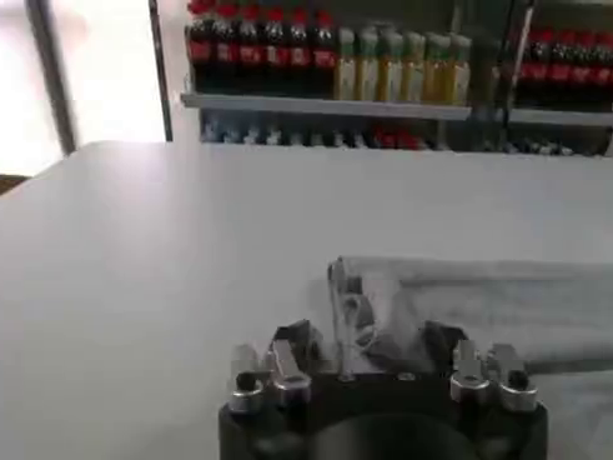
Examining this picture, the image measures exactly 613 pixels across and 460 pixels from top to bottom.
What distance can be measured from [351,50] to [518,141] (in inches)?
28.48

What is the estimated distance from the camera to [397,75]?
1.24 m

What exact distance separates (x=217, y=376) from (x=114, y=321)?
76mm

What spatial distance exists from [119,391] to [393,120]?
4.658 feet

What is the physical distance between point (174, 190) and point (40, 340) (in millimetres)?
212

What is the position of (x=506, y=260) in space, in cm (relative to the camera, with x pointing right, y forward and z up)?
(15.3, 30.3, -2.3)

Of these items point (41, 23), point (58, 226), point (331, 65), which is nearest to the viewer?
point (58, 226)

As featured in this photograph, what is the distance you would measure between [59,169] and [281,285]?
0.32m

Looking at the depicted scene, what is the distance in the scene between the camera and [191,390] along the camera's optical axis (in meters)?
0.20

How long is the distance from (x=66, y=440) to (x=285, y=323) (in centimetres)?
11.3

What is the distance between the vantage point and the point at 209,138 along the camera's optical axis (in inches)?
56.20

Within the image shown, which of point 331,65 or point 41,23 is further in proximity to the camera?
point 41,23

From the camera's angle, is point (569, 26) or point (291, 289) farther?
point (569, 26)

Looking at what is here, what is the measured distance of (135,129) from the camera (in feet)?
6.33

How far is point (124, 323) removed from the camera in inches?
9.44

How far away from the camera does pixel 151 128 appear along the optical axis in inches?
75.89

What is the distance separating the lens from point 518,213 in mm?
393

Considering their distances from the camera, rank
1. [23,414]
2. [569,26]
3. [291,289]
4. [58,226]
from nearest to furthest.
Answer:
[23,414] → [291,289] → [58,226] → [569,26]

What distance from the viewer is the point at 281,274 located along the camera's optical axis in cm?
28.7

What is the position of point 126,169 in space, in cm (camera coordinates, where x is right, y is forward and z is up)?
(-19.3, 46.4, 6.5)

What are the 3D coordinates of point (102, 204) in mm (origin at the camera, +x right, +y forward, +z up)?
(-178, 380, 22)

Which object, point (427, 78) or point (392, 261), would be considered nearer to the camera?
point (392, 261)

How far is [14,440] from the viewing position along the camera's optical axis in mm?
175
